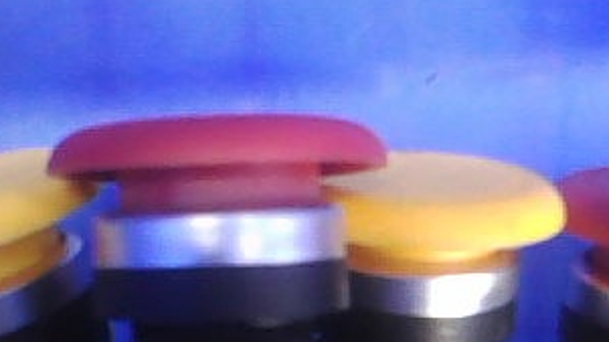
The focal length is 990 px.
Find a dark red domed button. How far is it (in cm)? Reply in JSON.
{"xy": [175, 164], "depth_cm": 9.9}
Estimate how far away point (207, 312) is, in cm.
10.0
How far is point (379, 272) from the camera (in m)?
0.129
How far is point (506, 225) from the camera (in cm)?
12.4
